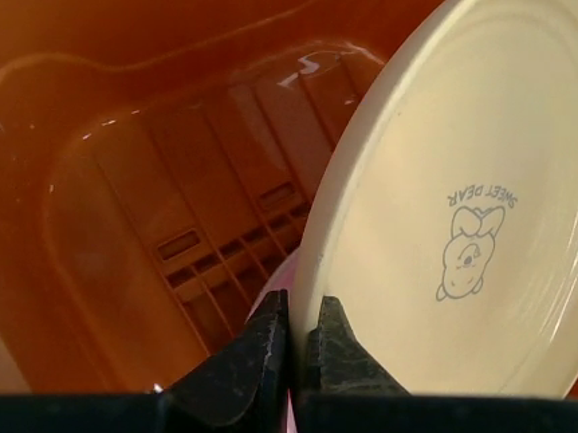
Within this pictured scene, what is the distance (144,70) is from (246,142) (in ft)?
0.230

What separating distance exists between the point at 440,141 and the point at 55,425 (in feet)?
0.482

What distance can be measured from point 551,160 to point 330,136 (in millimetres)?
148

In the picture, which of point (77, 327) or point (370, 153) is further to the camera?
point (77, 327)

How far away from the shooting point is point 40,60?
20.7 cm

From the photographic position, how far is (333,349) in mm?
100

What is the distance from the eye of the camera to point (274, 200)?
30.9cm

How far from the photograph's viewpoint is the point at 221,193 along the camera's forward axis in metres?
0.301

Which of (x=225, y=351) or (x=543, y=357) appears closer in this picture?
(x=225, y=351)

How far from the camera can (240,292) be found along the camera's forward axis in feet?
0.965

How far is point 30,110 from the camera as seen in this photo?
0.224 meters

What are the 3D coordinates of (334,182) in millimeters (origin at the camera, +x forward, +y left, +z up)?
(115, -10, 7)

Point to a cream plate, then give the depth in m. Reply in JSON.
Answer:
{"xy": [496, 191], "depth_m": 0.189}

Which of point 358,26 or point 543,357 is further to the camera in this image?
point 358,26

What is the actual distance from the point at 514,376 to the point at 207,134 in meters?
0.203

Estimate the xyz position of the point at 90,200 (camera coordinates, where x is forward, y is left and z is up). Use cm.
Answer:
(28.0, 10.2, 0.8)

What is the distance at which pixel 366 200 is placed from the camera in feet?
0.491

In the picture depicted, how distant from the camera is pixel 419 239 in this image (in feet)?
0.560
